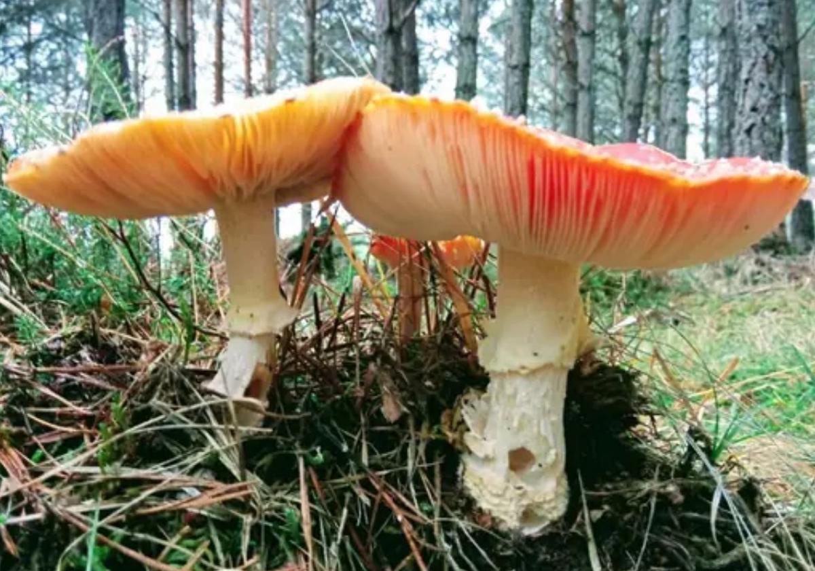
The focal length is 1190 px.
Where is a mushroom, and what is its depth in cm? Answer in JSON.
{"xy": [541, 254], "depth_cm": 39.0}
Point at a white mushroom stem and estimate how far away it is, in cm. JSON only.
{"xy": [524, 393], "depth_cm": 40.3}
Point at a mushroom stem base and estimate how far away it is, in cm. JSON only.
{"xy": [519, 448], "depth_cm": 40.2}
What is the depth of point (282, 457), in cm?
42.0
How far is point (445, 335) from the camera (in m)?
0.47
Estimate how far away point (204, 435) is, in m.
0.41
